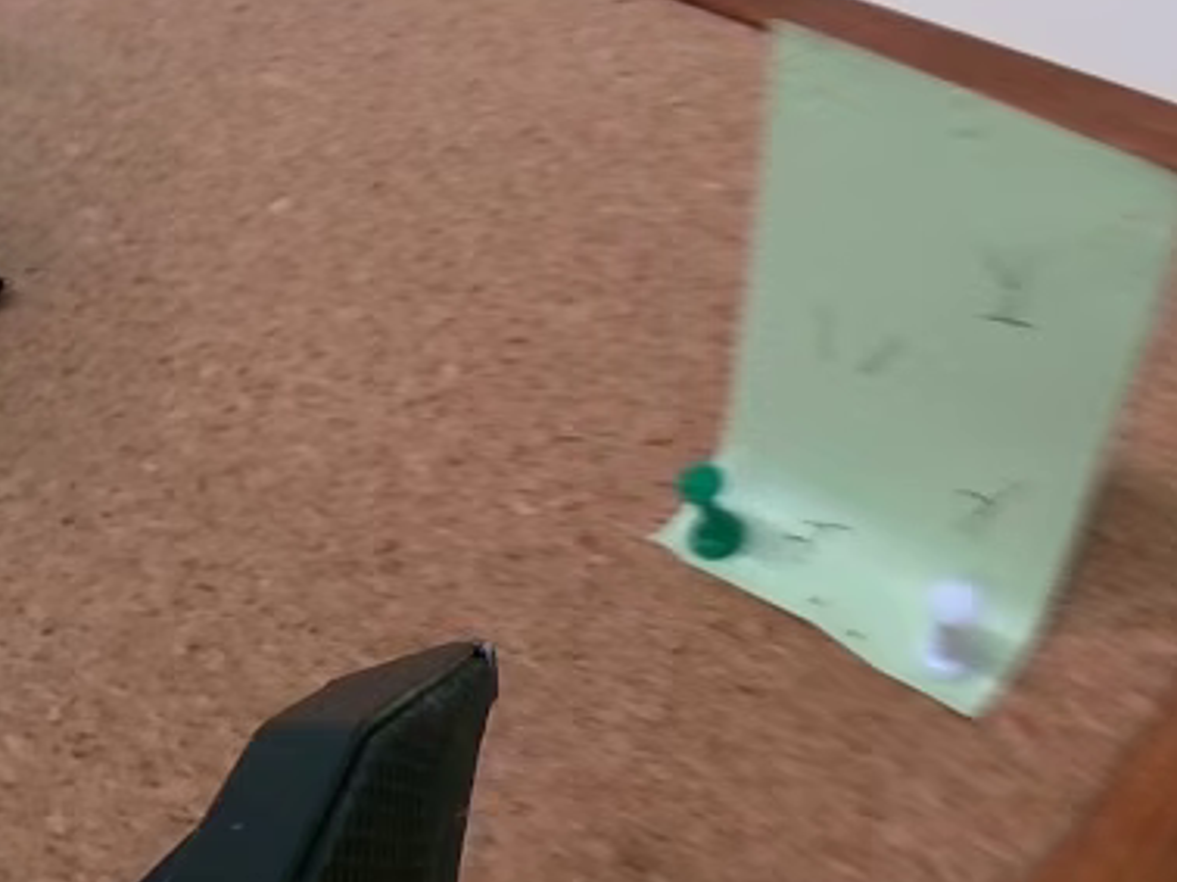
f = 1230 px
Can you tell me if the green pushpin seen at column 720, row 528 is right or left of the green note seen at column 963, row 263 in this shot? Answer: Left
Does the green note seen at column 963, row 263 come in narrower than 0.038 m? Return a boolean. Answer: False
The green note seen at column 963, row 263 doesn't move. Which direction in the frame, up or down, does the green pushpin seen at column 720, row 528 have to travel to reach it? Answer: Up
